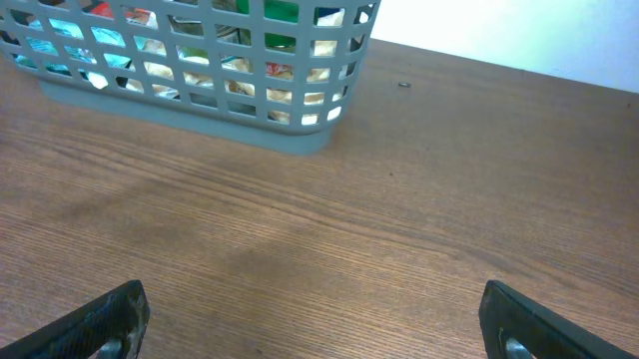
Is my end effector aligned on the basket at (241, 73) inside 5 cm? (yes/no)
No.
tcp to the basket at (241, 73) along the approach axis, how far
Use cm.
21 cm.
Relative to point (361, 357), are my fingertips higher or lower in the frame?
Higher.
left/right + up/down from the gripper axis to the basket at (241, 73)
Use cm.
Left by 6 cm, up by 4 cm.
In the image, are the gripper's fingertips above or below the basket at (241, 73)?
Below.
